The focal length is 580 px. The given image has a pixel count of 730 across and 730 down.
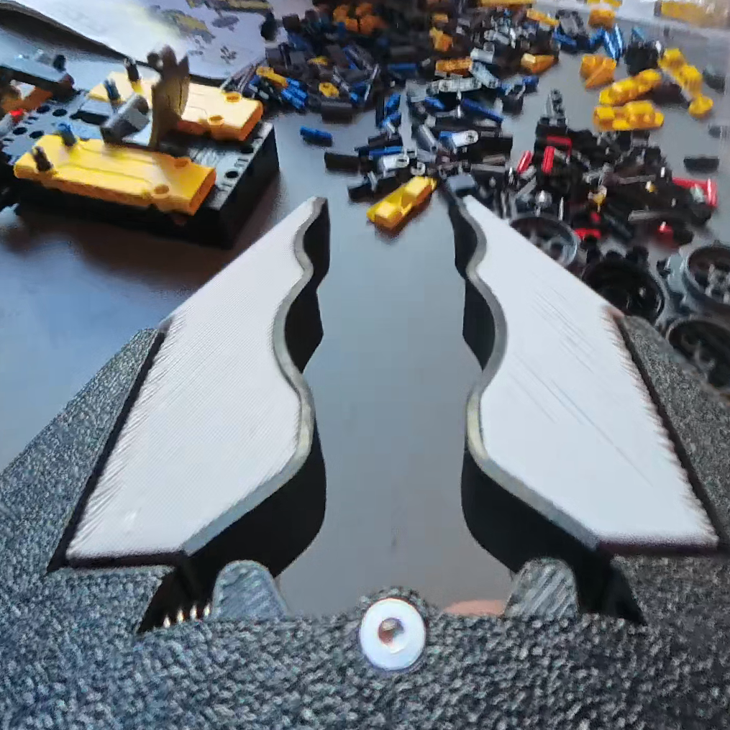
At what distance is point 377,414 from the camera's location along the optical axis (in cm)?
20.4

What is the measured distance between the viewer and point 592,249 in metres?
0.228

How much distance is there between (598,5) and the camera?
0.339m

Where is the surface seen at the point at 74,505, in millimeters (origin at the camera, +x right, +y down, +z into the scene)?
(-33, 15, 73)

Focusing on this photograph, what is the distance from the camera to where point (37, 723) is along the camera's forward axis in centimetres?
5.3

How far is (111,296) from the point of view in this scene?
0.230 m

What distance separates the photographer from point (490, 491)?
7.5 centimetres

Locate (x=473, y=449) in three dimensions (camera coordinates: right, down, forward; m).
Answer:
(0.014, 0.010, 0.076)

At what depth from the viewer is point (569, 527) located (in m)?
0.068

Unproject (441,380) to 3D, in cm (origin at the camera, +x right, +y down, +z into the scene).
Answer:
(2.8, 0.3, 21.0)

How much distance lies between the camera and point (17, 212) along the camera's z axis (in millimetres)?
253

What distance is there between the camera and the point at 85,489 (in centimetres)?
7.4
